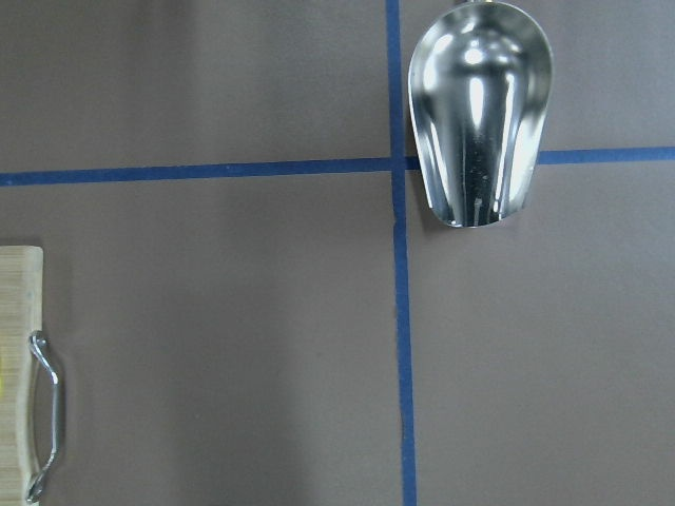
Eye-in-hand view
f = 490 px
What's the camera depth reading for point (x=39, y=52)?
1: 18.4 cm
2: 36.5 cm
2
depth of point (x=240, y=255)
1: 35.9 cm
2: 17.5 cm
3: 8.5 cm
1
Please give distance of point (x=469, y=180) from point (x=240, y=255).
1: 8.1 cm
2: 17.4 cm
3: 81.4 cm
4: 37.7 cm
2
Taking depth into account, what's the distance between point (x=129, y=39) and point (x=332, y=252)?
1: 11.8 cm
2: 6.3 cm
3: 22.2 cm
3
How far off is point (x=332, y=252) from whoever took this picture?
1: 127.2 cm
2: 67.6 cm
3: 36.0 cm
3
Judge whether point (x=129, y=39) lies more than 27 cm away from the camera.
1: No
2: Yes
2
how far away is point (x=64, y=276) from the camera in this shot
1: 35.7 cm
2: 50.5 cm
1
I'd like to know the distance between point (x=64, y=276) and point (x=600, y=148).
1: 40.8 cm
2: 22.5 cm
1
